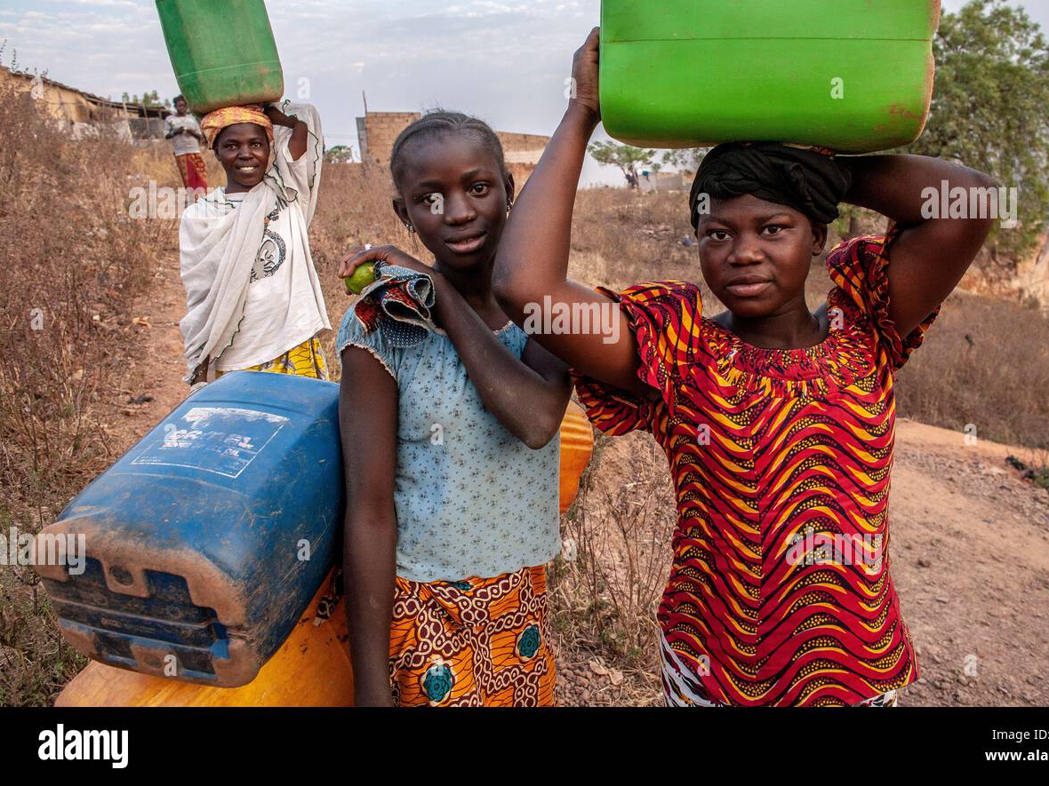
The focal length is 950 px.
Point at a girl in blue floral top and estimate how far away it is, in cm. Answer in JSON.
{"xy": [449, 448], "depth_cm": 129.1}
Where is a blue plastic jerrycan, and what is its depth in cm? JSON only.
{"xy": [206, 532], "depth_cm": 107.9}
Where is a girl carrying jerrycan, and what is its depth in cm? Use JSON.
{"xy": [763, 400], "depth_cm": 119.9}
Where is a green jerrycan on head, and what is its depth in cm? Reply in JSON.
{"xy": [218, 37], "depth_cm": 227.9}
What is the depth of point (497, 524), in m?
1.341
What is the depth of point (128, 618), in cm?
110.2
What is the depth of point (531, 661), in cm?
140.2
